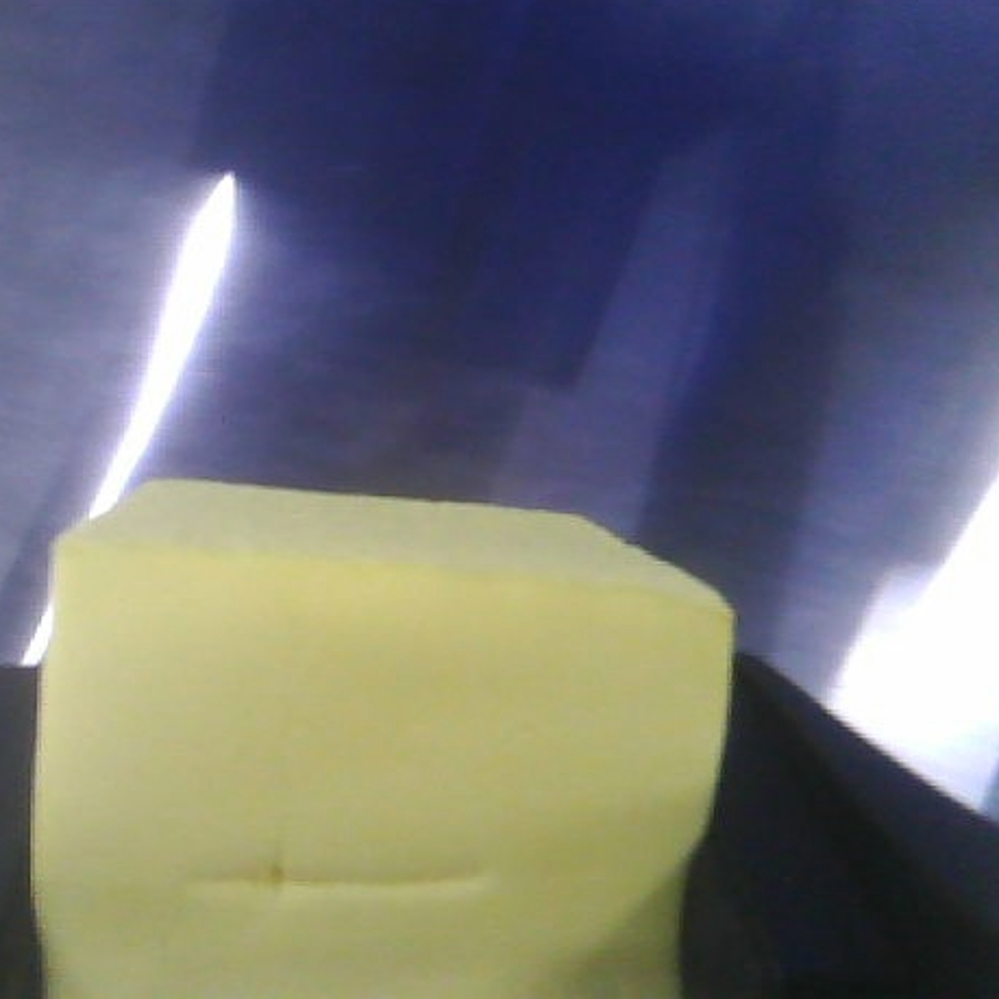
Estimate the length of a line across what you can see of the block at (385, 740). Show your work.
Real size: about 5.1 cm
Edge pixels: (38, 740), (723, 740)
Size in the image = 723 - 38 = 685 px
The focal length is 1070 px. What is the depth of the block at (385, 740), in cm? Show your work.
Distance from the camera = focal length * real size / size in the image = 1070 * 5.1 / 685 = 8.0 cm
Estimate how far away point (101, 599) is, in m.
0.08
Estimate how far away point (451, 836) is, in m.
0.08
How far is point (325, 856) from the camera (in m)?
0.08
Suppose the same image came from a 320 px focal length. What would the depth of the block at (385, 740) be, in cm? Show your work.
Distance from the camera = focal length * real size / size in the image = 320 * 5.1 / 685 = 2.4 cm
